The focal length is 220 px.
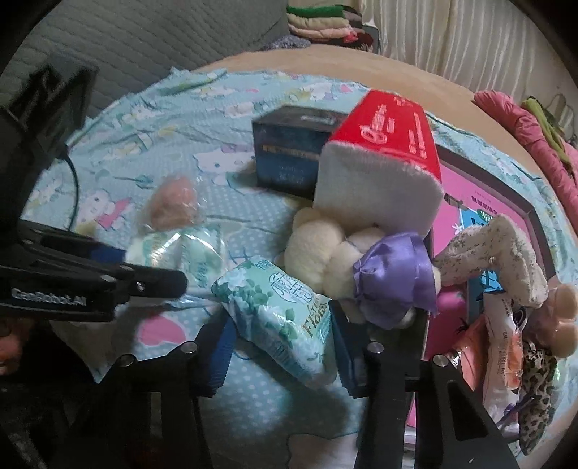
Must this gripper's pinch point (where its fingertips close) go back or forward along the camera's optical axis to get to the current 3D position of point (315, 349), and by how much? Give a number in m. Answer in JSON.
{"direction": "back", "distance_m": 0.035}

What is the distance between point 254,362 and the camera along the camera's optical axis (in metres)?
0.12

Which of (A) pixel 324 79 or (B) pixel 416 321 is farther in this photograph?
(A) pixel 324 79

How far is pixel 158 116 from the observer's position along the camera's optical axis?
1.086ft

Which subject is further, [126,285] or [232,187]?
[232,187]

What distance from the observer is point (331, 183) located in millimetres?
125

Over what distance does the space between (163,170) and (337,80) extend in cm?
46.6

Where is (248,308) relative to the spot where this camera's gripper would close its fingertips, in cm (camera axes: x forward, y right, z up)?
(-3.1, -1.8, 0.8)

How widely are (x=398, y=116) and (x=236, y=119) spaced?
25.0cm

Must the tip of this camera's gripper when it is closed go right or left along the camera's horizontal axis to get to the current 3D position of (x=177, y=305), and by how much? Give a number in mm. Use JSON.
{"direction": "left", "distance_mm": 75}

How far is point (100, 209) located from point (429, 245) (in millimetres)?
326

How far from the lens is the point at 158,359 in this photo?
68 mm

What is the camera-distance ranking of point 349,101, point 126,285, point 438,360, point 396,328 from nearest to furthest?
1. point 438,360
2. point 126,285
3. point 396,328
4. point 349,101

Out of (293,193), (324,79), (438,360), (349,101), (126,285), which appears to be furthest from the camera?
(324,79)

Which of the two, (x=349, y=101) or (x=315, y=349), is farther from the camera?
(x=349, y=101)

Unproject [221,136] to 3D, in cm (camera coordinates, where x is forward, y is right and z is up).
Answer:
(27.2, -8.8, 15.2)

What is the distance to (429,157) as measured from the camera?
102 mm

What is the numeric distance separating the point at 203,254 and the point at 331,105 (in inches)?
14.10

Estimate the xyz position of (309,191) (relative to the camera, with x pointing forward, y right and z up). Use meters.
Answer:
(0.201, 0.022, 0.052)

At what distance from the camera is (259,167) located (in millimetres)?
205

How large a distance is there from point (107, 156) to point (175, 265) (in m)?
0.31

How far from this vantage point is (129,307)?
134 millimetres

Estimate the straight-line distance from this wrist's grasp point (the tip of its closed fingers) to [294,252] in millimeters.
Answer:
36

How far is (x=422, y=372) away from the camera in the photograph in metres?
0.06

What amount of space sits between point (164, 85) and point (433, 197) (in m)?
0.70

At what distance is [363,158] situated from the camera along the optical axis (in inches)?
4.11

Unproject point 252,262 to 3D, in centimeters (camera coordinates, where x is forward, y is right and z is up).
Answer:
(11.5, -1.7, -0.8)
